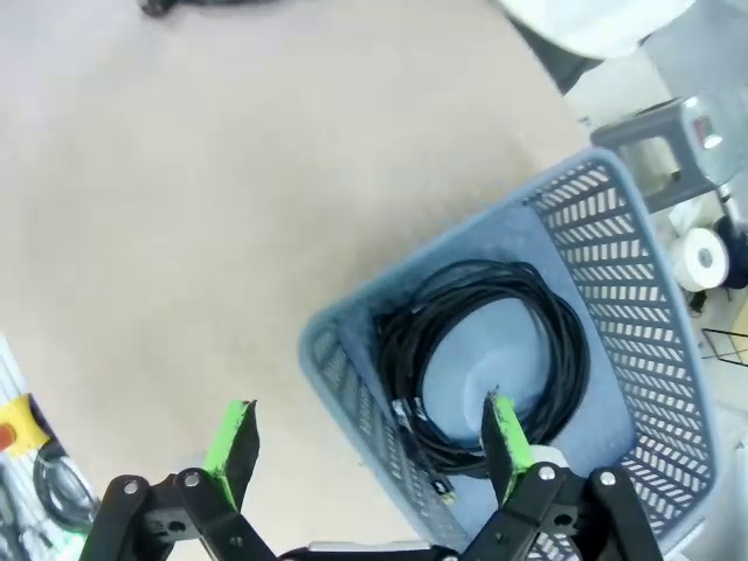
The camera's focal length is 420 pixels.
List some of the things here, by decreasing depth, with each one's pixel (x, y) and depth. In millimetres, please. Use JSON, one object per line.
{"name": "white tape roll", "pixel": [699, 258], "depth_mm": 1191}
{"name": "gray plastic stool", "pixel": [694, 129], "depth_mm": 842}
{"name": "coiled black cable", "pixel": [409, 336], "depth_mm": 322}
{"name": "blue plastic basket", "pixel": [582, 222], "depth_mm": 285}

